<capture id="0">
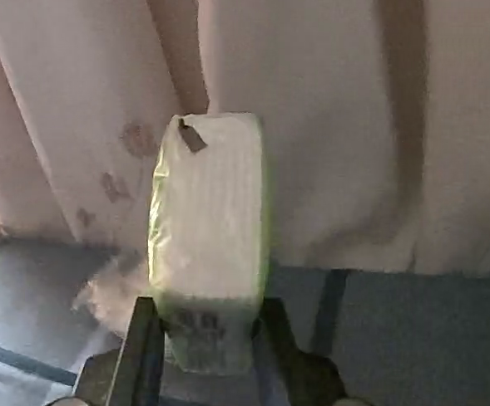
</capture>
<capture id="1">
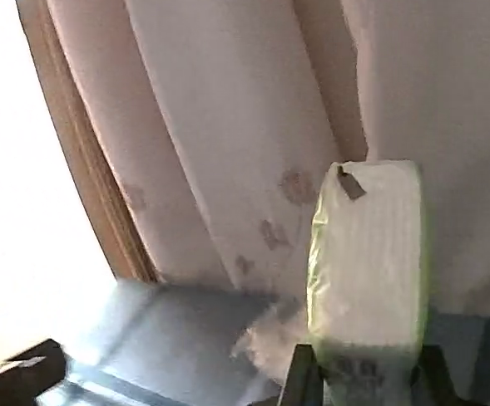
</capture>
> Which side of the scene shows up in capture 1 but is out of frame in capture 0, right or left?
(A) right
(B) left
B
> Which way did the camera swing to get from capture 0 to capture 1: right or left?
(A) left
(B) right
A
